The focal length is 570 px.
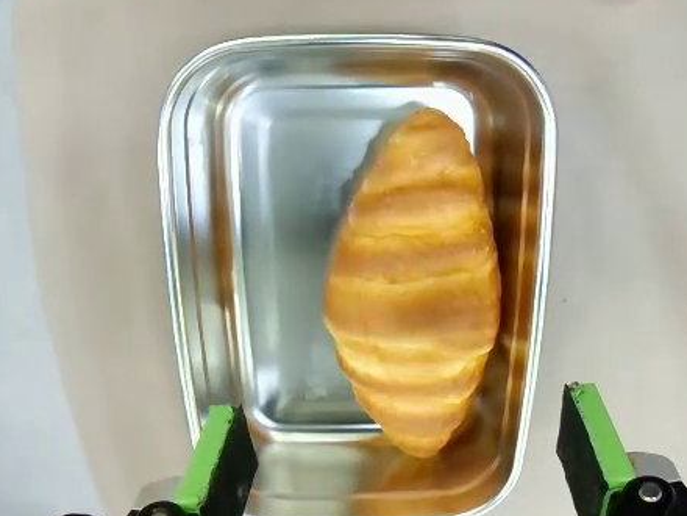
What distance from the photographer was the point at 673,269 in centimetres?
24.1

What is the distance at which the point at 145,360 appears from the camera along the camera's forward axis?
25.9 cm

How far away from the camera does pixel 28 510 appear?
1.40m

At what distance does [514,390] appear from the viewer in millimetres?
207

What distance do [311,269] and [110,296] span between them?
0.10 meters

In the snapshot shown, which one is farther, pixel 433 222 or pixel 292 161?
pixel 292 161

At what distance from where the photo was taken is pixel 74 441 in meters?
1.31

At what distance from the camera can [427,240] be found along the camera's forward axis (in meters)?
0.19

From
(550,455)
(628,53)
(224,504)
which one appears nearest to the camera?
(224,504)

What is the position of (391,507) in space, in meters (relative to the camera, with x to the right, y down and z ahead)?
(0.019, 0.105, 0.223)

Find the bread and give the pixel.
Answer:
[412, 280]

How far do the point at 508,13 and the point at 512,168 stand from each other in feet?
0.22

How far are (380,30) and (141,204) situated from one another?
12.6 centimetres

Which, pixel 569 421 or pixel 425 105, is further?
pixel 425 105

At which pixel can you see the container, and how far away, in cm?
(197, 247), 20.3 cm

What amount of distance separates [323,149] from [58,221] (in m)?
0.13

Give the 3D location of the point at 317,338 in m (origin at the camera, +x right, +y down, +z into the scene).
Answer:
(-0.012, 0.036, 0.253)

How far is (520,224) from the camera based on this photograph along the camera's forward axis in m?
0.20

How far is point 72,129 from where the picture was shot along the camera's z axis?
0.752ft
